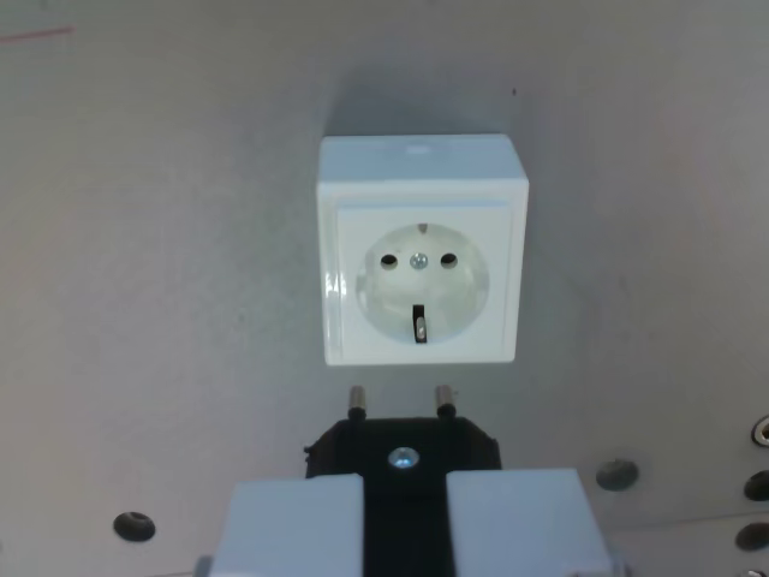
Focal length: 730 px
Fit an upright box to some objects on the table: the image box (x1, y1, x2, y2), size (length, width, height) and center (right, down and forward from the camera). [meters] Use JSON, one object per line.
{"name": "white power socket", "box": [317, 135, 529, 365], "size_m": [0.060, 0.059, 0.051], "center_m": [0.011, -0.015, 0.236]}

